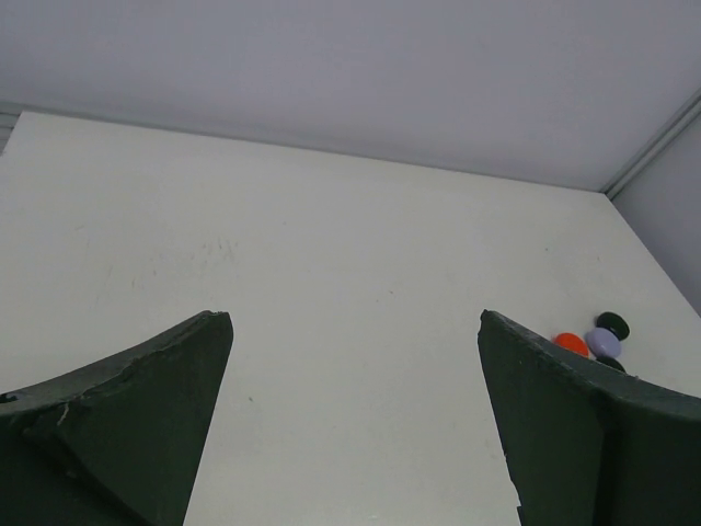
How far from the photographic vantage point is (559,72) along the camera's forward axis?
0.720 meters

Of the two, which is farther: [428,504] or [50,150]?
[50,150]

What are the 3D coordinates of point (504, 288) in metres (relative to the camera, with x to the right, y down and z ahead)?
(0.234, 0.033, 0.655)

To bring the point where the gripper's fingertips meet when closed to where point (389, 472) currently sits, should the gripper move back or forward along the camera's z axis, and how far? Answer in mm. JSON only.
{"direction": "forward", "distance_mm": 278}

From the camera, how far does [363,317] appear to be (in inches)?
21.19

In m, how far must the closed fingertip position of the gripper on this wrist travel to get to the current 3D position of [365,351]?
0.368

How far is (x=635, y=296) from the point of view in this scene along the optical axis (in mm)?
749

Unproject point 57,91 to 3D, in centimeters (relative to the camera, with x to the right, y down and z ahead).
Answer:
(-41.2, -24.6, 59.5)

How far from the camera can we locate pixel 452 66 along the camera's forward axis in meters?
0.676

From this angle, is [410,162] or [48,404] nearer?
[48,404]

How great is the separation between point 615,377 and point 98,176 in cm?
61.2

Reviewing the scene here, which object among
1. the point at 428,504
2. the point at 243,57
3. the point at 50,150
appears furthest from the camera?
the point at 243,57

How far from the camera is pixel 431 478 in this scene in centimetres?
43.7

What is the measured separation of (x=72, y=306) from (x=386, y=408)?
0.344 m

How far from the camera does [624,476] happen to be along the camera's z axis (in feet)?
0.218

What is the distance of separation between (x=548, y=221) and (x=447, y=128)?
263 mm

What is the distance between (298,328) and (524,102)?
575 millimetres

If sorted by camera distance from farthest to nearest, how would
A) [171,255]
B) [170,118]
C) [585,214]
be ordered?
1. [585,214]
2. [170,118]
3. [171,255]

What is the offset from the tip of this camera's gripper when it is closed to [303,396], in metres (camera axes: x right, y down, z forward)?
(-0.049, 0.117, 0.301)

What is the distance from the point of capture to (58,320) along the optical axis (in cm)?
42.0

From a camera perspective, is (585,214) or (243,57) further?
(585,214)

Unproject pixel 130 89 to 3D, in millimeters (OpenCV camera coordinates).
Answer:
(-317, -256, 612)

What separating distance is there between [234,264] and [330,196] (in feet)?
0.667

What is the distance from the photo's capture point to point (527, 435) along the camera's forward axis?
0.104 m

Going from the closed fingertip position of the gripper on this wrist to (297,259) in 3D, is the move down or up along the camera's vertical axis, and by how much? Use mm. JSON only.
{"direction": "up", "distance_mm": 29}

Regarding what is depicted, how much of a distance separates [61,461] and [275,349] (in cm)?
41.3

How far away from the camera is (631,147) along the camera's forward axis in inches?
35.28
